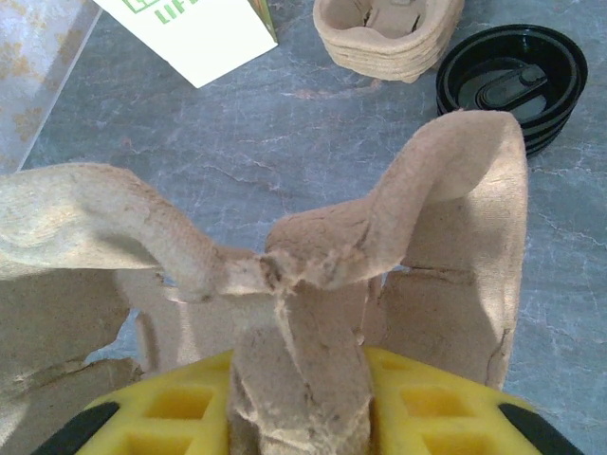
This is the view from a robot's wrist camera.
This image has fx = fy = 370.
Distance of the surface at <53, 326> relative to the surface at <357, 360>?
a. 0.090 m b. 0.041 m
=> a
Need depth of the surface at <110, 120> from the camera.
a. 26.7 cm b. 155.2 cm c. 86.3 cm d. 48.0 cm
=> d
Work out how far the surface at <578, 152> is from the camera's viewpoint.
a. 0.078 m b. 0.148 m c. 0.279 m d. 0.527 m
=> c
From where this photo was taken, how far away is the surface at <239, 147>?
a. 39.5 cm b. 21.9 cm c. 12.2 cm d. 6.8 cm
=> a
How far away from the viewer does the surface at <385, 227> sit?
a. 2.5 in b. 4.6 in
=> a
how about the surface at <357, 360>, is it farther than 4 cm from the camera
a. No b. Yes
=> b
